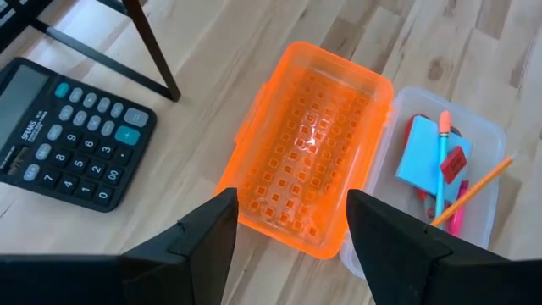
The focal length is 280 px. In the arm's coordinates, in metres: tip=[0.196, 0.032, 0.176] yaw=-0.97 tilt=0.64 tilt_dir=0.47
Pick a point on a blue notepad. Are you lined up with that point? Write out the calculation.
Blue notepad: pixel (421, 157)
Where the gripper would land if lowered straight down: (265, 223)
Error right in the picture ≈ 0.172 m
Error up in the picture ≈ 0.070 m
Picture right, in the arm's axes = (cos(yaw), sin(yaw)) = (cos(-0.97), sin(-0.97)) = (0.565, -0.825)
Picture up, in the arm's axes = (-sin(yaw), cos(yaw)) = (0.825, 0.565)
Move = error right × picture right + error up × picture up = 0.172 × (0.565, -0.825) + 0.070 × (0.825, 0.565) = (0.155, -0.102) m
Target = tip + move = (0.196, 0.032) + (0.155, -0.102) = (0.351, -0.070) m
Length of the move = √(0.155² + (-0.102)²) = 0.186 m
Lined up (within 0.02 m)? 0.186 ≥ 0.02, so no
